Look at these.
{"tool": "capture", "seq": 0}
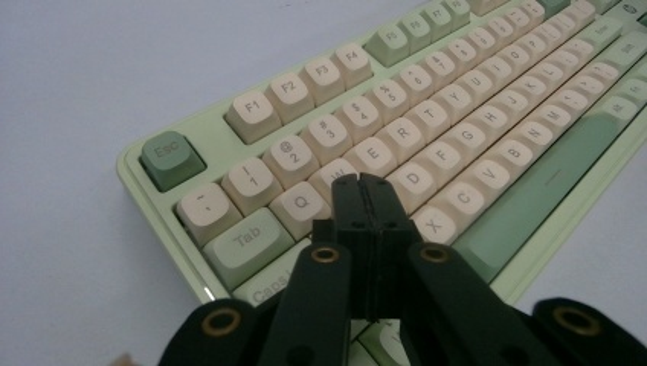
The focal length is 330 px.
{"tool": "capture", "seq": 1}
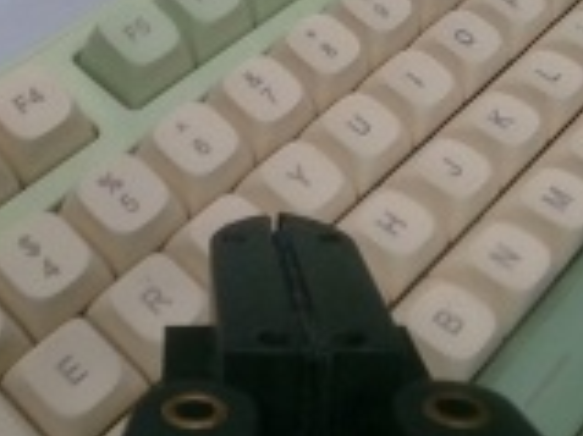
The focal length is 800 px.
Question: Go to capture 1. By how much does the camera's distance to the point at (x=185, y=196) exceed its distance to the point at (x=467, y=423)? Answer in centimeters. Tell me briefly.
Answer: It's 7.8 cm deeper.

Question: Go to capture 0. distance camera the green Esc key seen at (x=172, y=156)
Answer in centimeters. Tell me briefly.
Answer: The green Esc key seen at (x=172, y=156) sits about 12.2 cm away.

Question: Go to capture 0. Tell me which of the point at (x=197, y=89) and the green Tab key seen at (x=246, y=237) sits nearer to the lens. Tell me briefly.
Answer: The green Tab key seen at (x=246, y=237) is closest.

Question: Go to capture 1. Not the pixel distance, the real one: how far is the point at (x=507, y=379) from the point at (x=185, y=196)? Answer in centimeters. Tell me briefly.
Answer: Looks like 6.5 cm.

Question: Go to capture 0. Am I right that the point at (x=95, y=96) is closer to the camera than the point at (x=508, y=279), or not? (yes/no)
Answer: no

